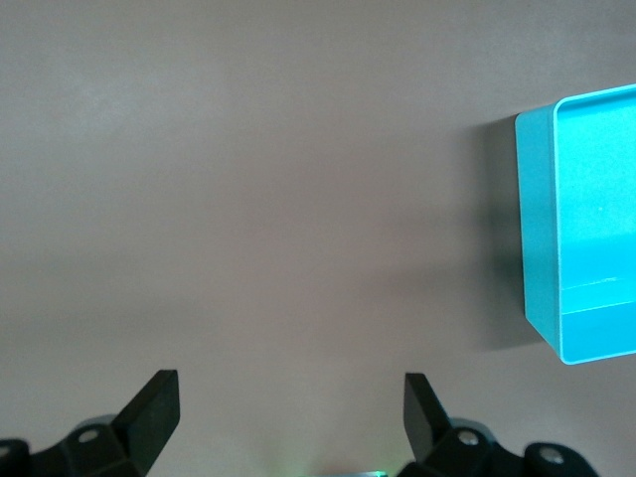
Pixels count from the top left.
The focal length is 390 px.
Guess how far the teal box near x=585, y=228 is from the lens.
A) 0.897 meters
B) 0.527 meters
B

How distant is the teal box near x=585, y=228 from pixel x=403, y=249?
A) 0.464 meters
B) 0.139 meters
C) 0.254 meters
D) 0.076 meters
C

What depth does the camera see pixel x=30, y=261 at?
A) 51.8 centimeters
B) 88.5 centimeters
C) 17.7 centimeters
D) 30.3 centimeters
A

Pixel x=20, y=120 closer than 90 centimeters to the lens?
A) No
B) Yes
B

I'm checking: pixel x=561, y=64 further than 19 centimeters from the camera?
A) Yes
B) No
A

